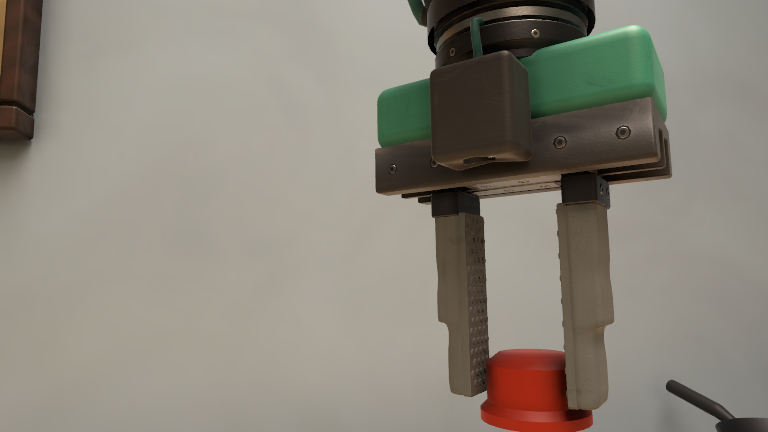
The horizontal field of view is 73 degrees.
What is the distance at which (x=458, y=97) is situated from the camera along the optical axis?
186 mm

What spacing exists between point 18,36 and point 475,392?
83.8cm

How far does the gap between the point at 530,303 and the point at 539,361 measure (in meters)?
0.730

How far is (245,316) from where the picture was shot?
0.809 metres

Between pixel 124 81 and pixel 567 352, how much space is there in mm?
829

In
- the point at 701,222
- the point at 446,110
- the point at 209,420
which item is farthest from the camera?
the point at 701,222

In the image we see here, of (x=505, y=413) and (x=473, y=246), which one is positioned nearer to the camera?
(x=505, y=413)

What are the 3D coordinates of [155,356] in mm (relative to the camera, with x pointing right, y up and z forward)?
(-340, -209, 778)

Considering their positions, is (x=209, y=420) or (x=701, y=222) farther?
(x=701, y=222)

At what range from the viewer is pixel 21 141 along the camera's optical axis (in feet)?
2.561

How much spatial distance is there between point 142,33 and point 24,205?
31.7 centimetres

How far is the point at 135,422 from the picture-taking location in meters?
0.762

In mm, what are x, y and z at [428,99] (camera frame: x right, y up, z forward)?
(18, 48, 218)

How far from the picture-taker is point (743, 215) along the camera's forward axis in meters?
1.004

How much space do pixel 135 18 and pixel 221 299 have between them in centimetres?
46.7

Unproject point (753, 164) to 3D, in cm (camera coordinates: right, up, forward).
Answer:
(72.1, 10.1, 102.3)

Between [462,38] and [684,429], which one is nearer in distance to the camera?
[462,38]

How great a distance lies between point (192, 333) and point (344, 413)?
0.867ft

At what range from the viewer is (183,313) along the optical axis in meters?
0.793

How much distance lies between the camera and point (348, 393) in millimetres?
824

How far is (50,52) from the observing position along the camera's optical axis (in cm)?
80.4

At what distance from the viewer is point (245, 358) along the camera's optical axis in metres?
0.802

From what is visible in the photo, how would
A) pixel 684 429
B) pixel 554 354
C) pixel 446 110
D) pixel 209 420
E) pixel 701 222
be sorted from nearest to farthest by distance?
pixel 446 110 → pixel 554 354 → pixel 209 420 → pixel 684 429 → pixel 701 222
